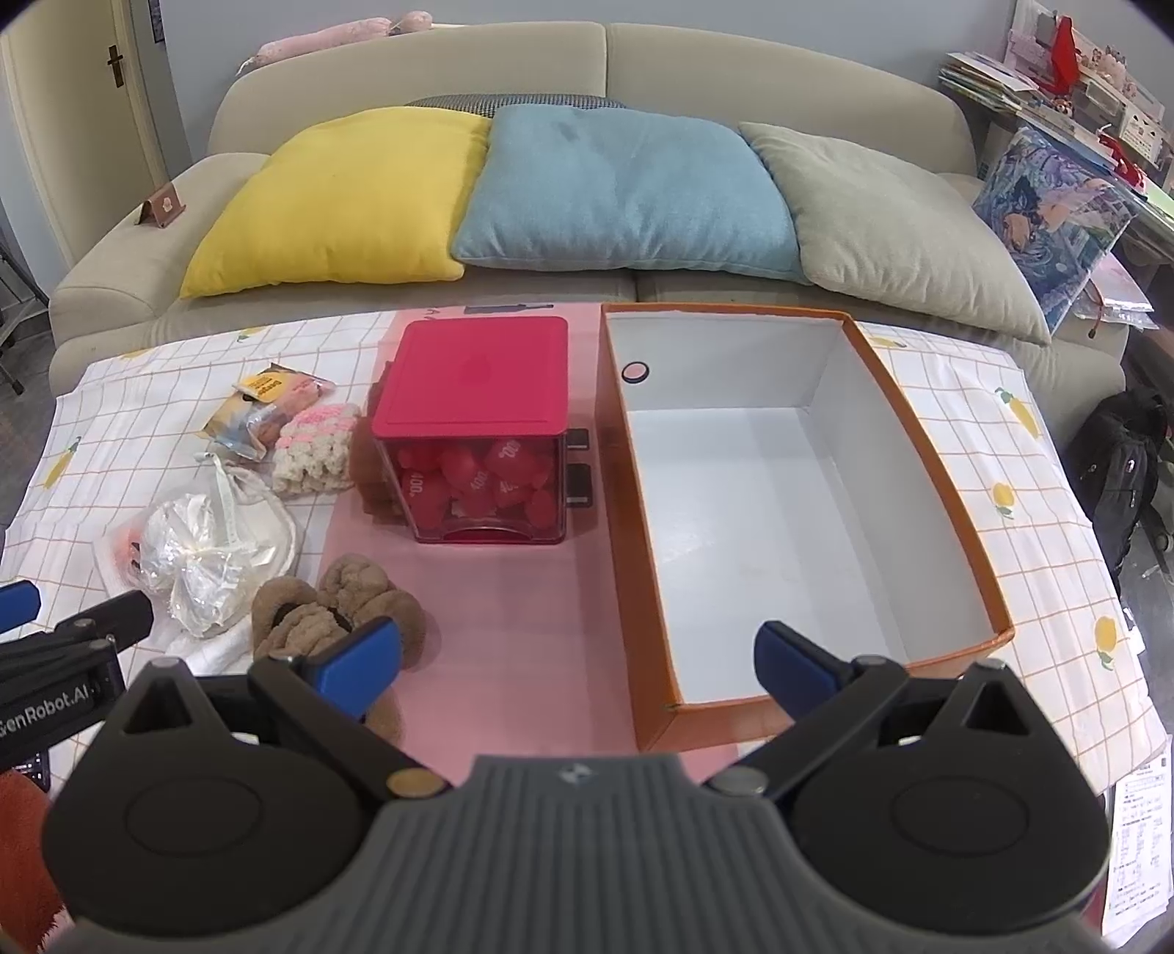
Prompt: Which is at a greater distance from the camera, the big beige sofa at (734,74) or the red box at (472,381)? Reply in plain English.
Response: Farther: the big beige sofa

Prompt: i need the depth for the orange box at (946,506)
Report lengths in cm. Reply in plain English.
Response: About 30.5 centimeters.

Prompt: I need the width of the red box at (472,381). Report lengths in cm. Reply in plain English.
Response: That'd be about 11.8 centimeters.

